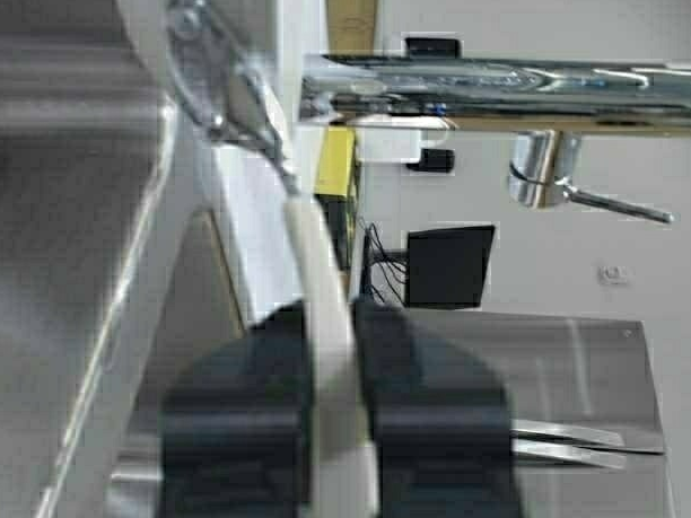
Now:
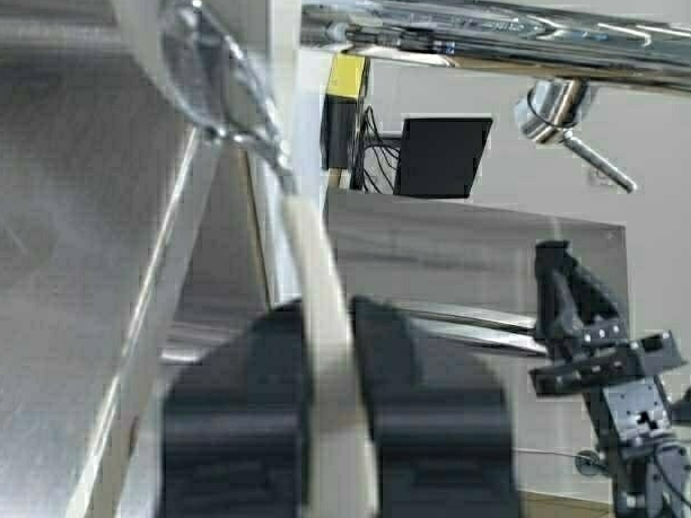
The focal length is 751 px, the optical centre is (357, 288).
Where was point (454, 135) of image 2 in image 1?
[459, 245]
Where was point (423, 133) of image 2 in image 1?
[427, 243]
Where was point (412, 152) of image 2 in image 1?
[419, 265]
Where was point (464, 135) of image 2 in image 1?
[469, 245]
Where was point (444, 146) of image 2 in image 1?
[450, 256]
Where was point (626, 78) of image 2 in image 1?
[626, 125]
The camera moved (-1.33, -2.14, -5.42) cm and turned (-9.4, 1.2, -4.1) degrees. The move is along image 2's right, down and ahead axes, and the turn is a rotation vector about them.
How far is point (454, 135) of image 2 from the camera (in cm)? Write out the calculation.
In image 1: (459, 245)
Lens distortion: small
With the camera's turn undone = (459, 245) rotated by (9.4, -1.2, 4.1) degrees = (452, 127)
Shift in y = 127 - 135 = -8 px, too small to triangulate
Estimated depth ~ 304.1 cm
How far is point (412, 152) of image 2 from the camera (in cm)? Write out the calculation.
In image 1: (419, 265)
Lens distortion: small
With the camera's turn undone = (419, 265) rotated by (9.4, -1.2, 4.1) degrees = (410, 144)
Shift in y = 144 - 152 = -8 px, too small to triangulate
Estimated depth ~ 305.1 cm
